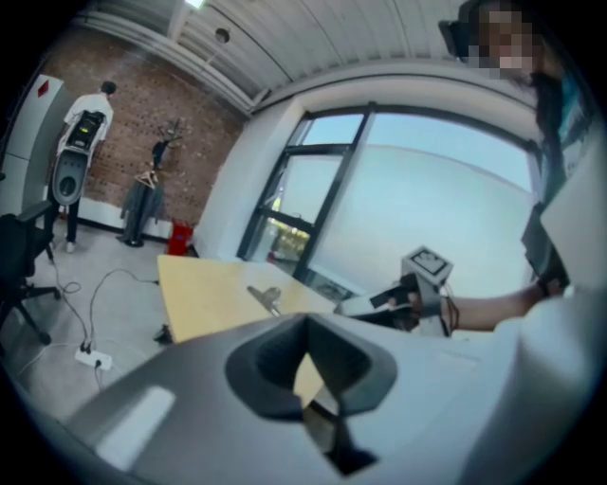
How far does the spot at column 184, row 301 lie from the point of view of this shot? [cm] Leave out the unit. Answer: 28.1
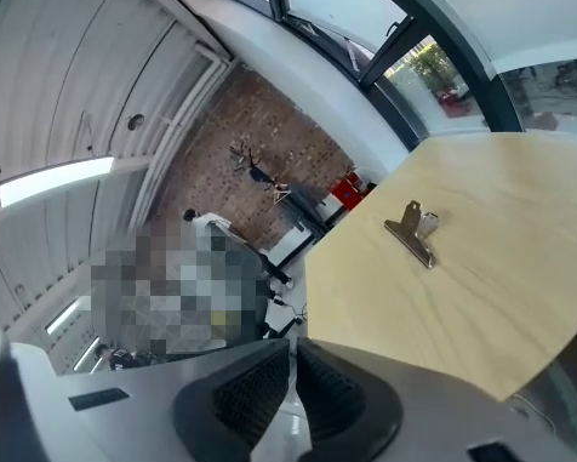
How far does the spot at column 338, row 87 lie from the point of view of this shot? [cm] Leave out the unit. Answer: 121.3
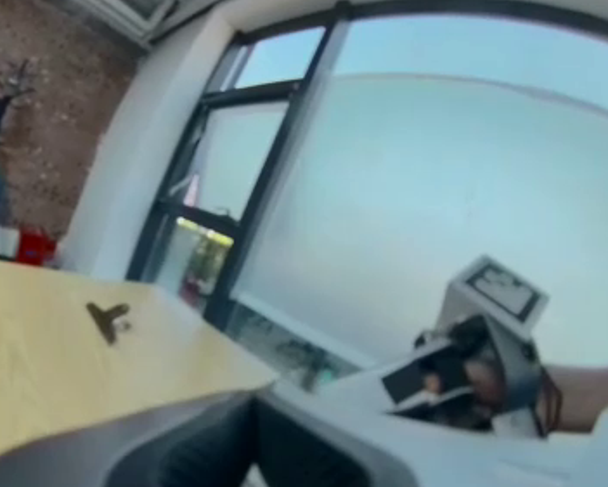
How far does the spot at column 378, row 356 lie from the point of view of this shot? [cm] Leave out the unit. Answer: 92.1
